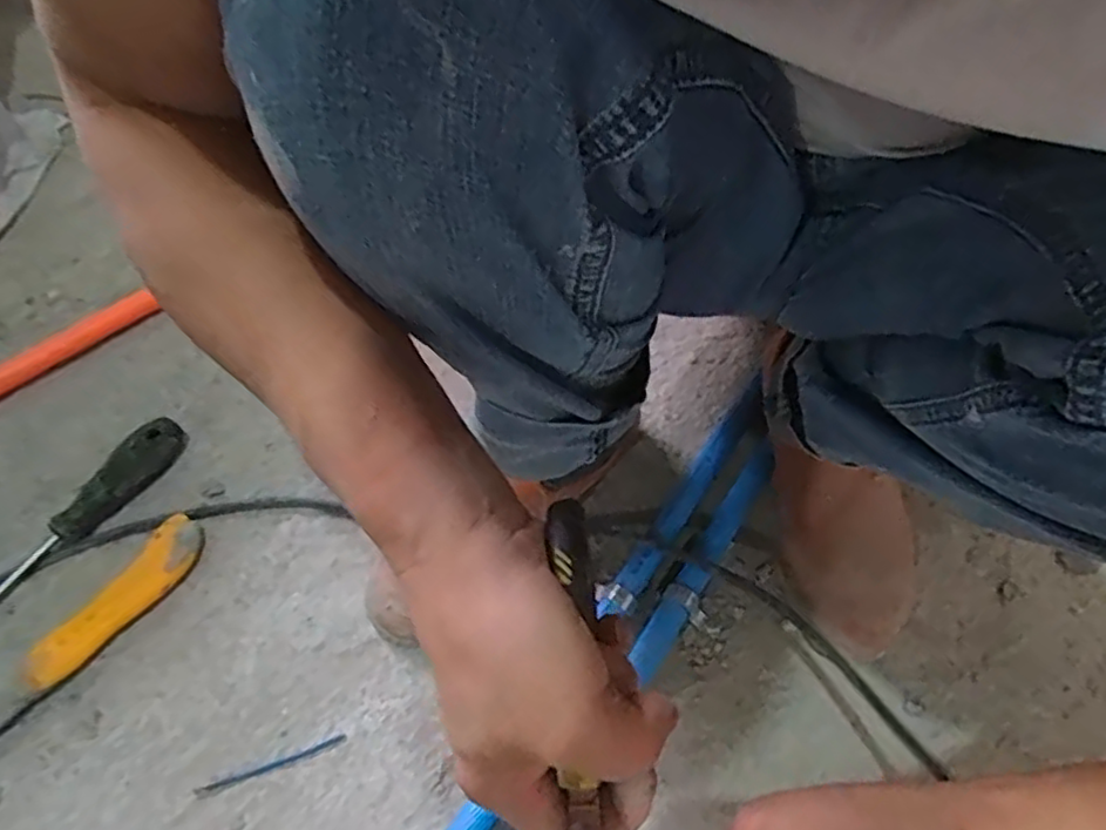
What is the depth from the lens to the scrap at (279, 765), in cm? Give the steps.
Edges: (195, 794), (346, 737)
Physical span across the view ≈ 10.0 cm
Span in pixels = √((346 - 195)² + (794 - 737)²) = 161 px
Focal length ≈ 750 px
Distance = focal length × physical span / span in pixels = 750 × 10.0 / 161 = 46.6 cm
